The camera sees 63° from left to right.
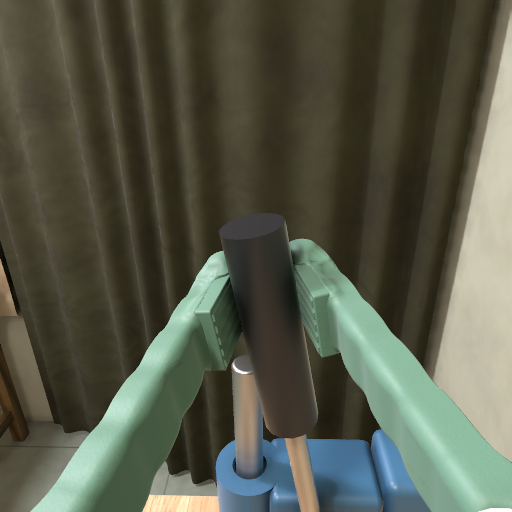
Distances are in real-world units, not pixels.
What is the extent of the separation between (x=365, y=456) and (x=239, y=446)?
0.079m

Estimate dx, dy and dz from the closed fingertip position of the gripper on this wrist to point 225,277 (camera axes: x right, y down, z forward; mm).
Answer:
(-16, -2, -19)

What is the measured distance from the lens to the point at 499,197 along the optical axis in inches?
27.32

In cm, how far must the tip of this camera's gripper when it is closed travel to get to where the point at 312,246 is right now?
2.7

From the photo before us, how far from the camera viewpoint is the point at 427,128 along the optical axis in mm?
784

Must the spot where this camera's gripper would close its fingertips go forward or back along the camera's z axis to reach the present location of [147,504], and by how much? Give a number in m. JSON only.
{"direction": "forward", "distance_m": 0.301}

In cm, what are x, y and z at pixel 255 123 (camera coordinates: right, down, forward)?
(-0.1, -27.7, 87.7)

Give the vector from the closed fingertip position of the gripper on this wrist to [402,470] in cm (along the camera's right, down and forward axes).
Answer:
(7.6, 10.8, 5.5)

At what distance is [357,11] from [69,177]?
85.2 centimetres

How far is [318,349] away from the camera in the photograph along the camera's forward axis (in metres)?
0.143

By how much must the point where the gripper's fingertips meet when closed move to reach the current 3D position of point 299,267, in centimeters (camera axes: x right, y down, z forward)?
(1.1, -0.6, -2.3)

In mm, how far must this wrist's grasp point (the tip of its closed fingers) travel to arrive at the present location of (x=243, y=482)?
133

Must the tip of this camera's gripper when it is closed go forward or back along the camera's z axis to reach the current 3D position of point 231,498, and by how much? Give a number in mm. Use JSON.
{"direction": "forward", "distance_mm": 59}

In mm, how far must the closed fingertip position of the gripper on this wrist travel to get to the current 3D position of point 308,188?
762

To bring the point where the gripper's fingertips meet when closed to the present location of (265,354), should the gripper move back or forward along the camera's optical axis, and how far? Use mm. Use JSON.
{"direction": "back", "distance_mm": 19}

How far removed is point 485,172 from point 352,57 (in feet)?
1.033

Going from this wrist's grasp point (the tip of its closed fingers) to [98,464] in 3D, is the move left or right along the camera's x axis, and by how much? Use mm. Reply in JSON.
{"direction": "left", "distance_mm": 39}

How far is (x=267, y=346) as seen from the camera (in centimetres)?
15.6

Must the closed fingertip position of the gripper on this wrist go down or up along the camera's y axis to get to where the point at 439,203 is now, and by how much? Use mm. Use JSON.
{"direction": "up", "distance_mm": 110}

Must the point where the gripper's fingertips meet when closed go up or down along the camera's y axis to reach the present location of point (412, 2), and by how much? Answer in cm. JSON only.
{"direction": "up", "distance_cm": 42.9}
